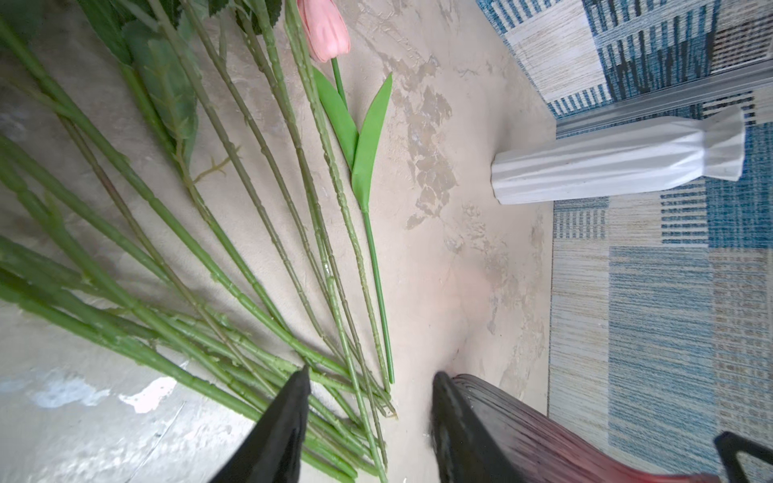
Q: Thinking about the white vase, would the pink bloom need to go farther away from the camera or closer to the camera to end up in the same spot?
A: farther
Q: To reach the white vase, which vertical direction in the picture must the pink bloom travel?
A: down
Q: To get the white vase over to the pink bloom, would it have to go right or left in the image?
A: left
